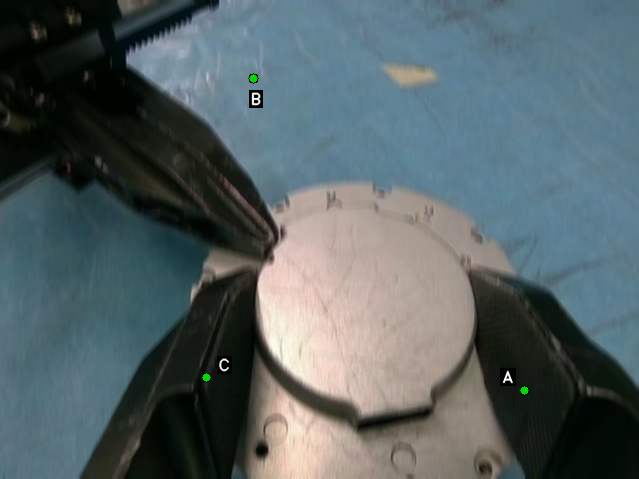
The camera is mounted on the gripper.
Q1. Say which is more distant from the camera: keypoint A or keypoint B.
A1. The farther one is keypoint B.

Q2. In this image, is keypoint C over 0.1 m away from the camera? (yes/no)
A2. No.

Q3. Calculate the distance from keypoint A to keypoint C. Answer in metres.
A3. My estimate is 0.06 m.

